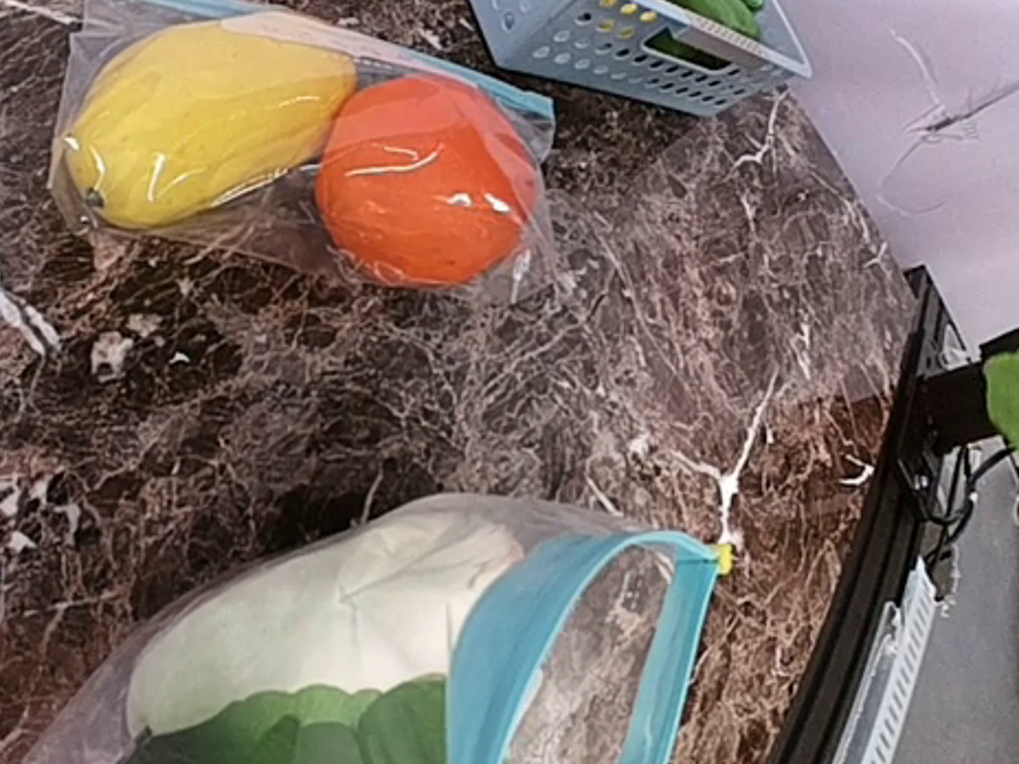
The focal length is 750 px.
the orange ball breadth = 7.1cm.
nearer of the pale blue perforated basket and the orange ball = The orange ball.
